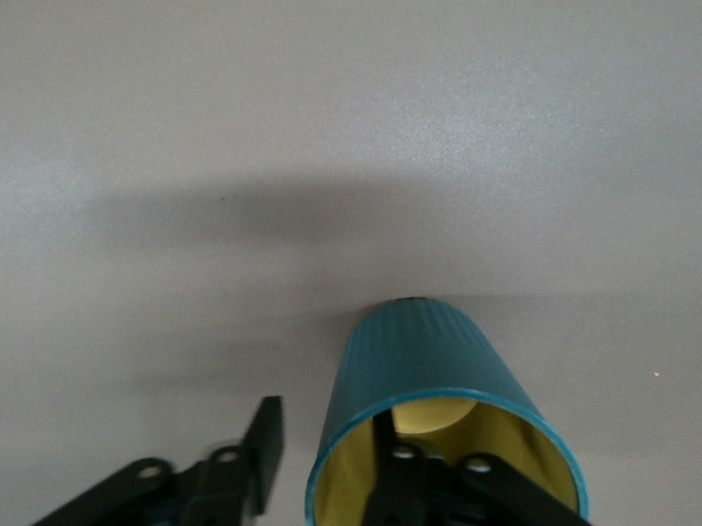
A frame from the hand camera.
Question: Compute the depth of pixel (91,423) in camera coordinates. Tell me briefly.
Answer: The camera is 229 mm from pixel (91,423).

Question: From the camera, how far is the cup located at (439,416)? Tell me briefly.
Answer: Around 213 mm.

Question: Which is nearer to us in this shot, pixel (484,386) or pixel (278,393)? Tell me briefly.
Answer: Pixel (484,386) is closest.

Question: Tell me how far into the scene pixel (656,294) sits, measured from the camera. Tell me briefly.
Answer: I'd say 198 mm.

Question: What's the camera depth reading for pixel (619,104)? Tell me briefly.
Answer: About 182 mm from the camera.

Question: From this vantage point, how far off is pixel (463,449)? Tell me briefly.
Answer: Close to 196 mm.

